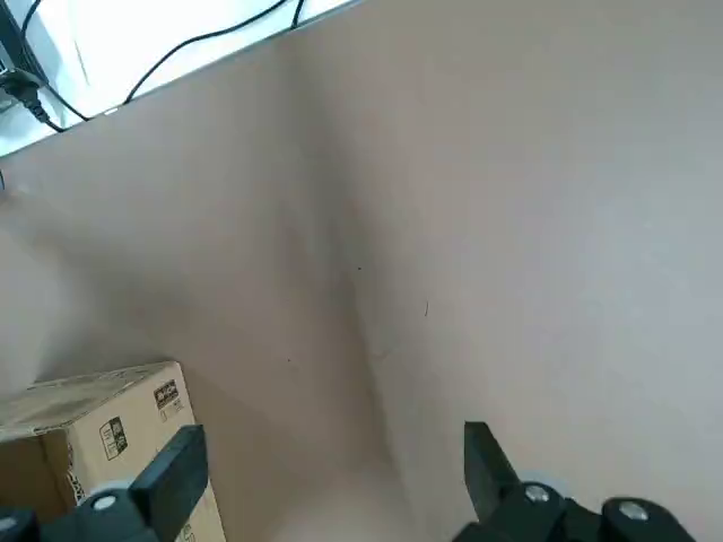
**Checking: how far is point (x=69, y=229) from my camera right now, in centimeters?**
It's roughly 59.4 centimeters from the lens.

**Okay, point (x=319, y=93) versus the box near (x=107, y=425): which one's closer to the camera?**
That's the box near (x=107, y=425).

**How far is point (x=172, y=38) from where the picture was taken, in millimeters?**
The camera is 554 millimeters from point (x=172, y=38).

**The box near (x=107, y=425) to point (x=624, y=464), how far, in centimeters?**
I'd say 59.9 centimeters.

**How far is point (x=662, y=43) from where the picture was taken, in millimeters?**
It's about 484 millimeters away.

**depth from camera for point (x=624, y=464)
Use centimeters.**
About 53.9 centimeters.

